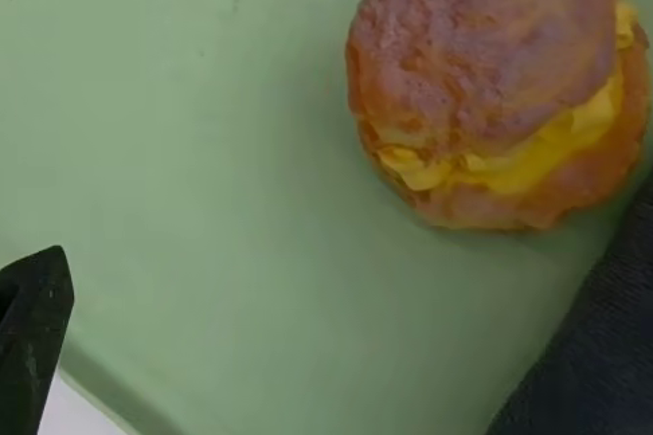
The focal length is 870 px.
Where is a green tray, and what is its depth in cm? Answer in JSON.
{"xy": [46, 2], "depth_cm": 28.6}
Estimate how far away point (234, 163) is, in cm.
26.9
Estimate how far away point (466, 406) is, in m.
0.250
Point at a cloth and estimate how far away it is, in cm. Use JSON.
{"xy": [632, 424], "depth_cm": 19.6}
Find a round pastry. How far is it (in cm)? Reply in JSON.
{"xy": [500, 82], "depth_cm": 19.2}
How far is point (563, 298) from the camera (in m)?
0.243
